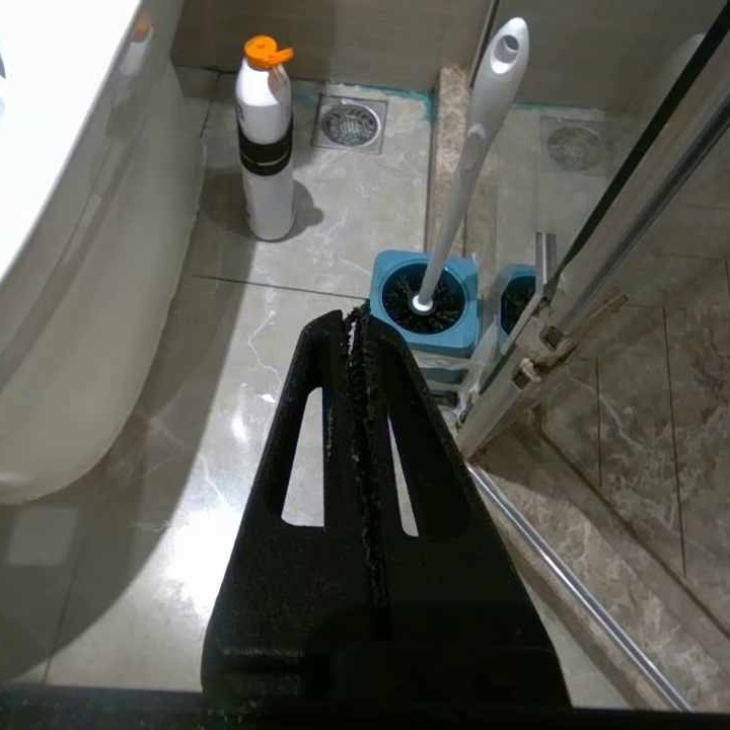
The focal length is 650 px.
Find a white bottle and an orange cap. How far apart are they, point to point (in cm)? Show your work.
White bottle: at (265, 125), depth ≈ 65.0 cm
Orange cap: at (265, 57), depth ≈ 59.4 cm
Difference across the image ≈ 4.2 cm
Depth difference = 65.0 - 59.4 = 5.6 cm
Distance = √(difference across the image² + depth difference²) = √(4.2² + 5.6²) = 7.0 cm
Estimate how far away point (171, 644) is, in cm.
64.7
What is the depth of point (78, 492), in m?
0.710
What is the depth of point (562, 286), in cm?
39.1
